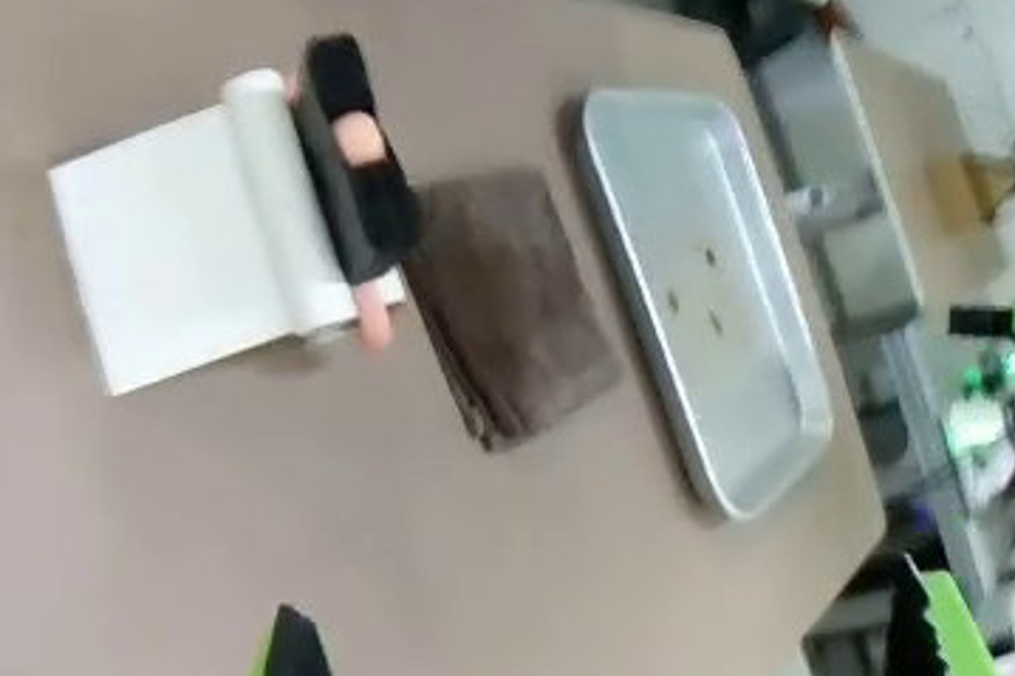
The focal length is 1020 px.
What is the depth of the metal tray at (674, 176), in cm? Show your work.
True span ≈ 37.4 cm
Edges: (643, 90), (778, 495)
Span in the image = √((778 − 643)² + (495 − 90)²) = 427 px
Distance from the camera = focal length × true span ÷ span in the image = 1020 × 37.4 ÷ 427 = 89.3 cm
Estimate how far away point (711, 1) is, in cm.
421.3
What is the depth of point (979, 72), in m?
4.016
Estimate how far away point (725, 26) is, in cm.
427.4
